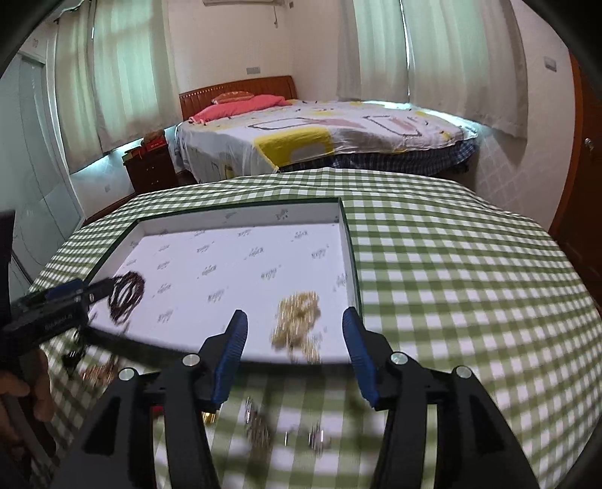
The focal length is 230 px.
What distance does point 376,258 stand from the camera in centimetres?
24.4

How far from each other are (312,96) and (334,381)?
9.217 ft

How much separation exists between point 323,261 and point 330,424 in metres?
0.163

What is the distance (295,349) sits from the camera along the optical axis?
0.172 meters

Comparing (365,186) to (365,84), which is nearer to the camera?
(365,186)

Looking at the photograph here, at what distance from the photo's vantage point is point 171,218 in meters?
0.322

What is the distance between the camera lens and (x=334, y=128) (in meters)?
0.576

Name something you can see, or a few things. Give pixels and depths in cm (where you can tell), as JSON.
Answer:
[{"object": "pale gold chain", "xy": [299, 322]}, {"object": "loose jewelry", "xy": [263, 421], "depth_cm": 13.0}, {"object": "checked cloth", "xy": [452, 282], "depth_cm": 20.2}]

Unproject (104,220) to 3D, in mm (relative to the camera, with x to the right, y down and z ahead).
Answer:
(-505, -103, 458)

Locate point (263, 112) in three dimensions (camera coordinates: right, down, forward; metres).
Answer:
(-0.220, -1.066, 1.432)

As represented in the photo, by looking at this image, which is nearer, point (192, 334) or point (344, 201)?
point (192, 334)

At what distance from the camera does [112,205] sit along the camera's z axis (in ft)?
6.341

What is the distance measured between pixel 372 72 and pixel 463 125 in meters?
0.830

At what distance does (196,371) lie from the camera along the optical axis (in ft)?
0.219

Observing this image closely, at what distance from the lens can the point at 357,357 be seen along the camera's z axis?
0.085m

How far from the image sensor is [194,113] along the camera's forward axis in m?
1.917

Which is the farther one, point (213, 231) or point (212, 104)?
point (212, 104)

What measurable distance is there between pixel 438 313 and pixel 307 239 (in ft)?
0.562
